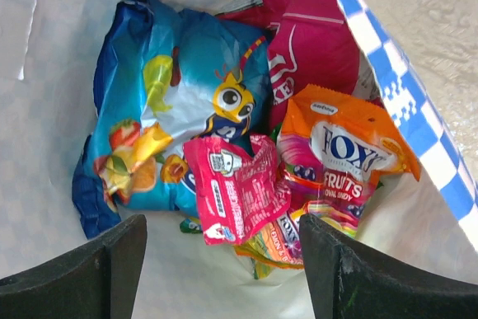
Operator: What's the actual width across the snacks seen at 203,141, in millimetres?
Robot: approximately 64 mm
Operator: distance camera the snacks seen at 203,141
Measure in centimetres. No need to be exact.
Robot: approximately 23 cm
